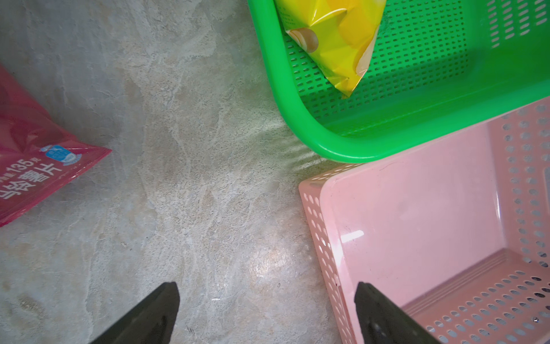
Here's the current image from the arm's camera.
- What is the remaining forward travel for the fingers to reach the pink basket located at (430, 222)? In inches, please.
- Approximately 6 inches.
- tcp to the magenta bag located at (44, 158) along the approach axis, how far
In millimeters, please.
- Close to 62 millimeters.
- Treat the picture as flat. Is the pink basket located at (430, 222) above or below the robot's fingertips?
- In the picture, the pink basket located at (430, 222) is above the robot's fingertips.
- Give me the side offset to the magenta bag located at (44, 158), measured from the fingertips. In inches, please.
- That's 6 inches left.
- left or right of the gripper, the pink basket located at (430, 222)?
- Easy: right.
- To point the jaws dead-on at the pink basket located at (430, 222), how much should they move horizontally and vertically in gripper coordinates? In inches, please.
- Shift 9 inches right and 3 inches down.
